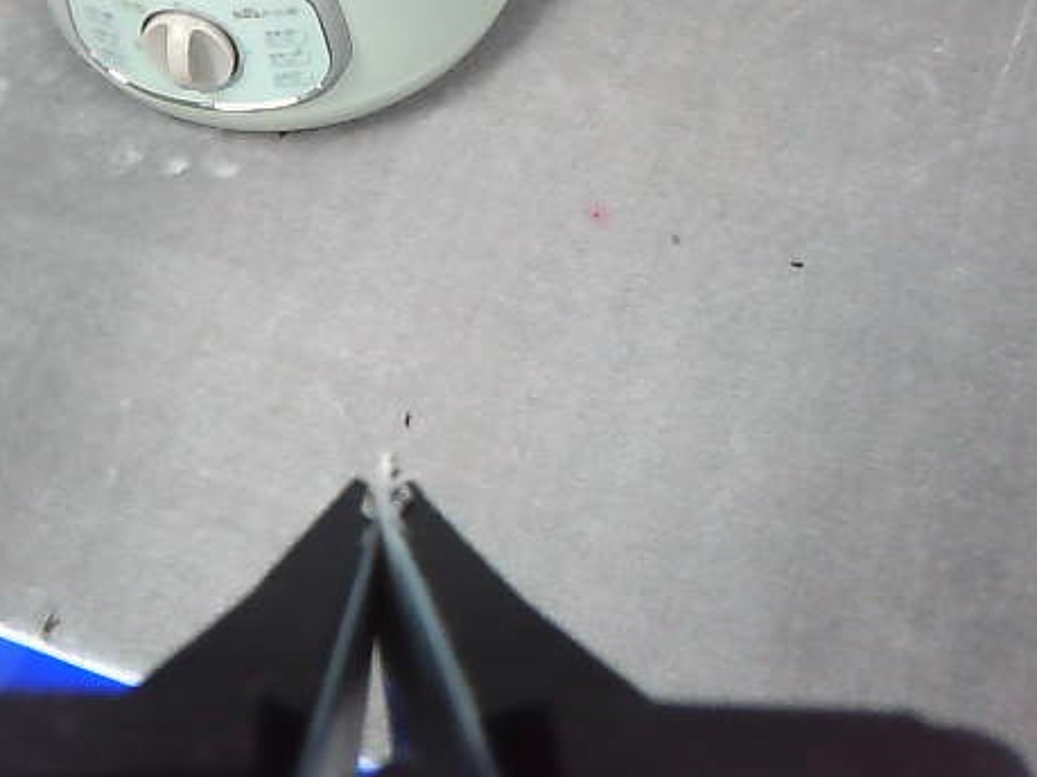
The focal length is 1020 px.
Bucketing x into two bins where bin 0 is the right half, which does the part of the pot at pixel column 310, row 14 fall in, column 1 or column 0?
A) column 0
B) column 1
B
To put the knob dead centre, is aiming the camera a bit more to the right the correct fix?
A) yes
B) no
B
